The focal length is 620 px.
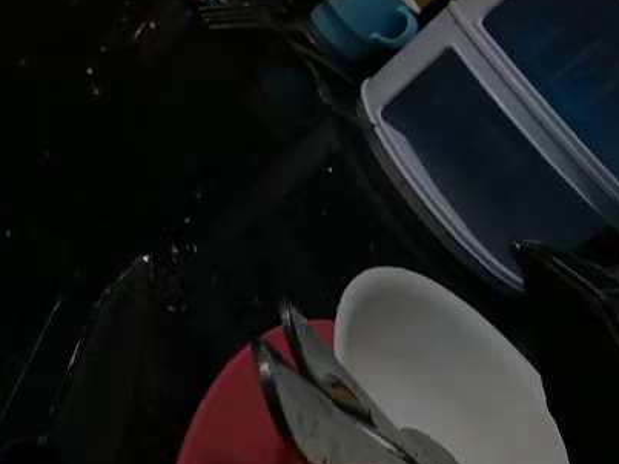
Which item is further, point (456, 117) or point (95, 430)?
point (456, 117)

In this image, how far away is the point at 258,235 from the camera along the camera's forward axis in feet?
0.943

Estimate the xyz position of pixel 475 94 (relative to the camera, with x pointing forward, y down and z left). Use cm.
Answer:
(47.5, -10.7, -12.7)

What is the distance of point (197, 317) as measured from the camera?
225 millimetres

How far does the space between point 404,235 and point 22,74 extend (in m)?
0.271

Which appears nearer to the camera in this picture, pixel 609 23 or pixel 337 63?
pixel 609 23

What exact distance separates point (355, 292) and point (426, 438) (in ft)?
0.246

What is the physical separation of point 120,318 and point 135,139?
0.187 metres

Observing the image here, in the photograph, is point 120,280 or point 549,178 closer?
point 120,280

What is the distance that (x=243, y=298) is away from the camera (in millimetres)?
250

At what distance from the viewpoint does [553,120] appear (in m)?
0.417

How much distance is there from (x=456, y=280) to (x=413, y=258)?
52mm

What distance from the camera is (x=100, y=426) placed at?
0.080 meters

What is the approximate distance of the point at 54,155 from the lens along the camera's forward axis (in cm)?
21.9

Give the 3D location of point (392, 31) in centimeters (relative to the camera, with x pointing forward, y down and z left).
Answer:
(57.9, -19.1, -7.9)

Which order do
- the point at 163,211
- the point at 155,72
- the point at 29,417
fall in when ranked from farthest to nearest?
1. the point at 155,72
2. the point at 163,211
3. the point at 29,417

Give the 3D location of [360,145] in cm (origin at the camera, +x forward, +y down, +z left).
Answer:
(47.4, -6.8, -3.8)

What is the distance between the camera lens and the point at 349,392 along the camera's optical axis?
0.147 meters

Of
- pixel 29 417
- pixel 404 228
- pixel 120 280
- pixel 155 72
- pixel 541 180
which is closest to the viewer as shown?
pixel 29 417

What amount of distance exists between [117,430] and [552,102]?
0.491 m

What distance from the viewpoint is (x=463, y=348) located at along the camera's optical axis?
252mm

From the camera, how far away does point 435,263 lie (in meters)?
0.439

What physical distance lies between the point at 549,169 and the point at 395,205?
10.8 cm
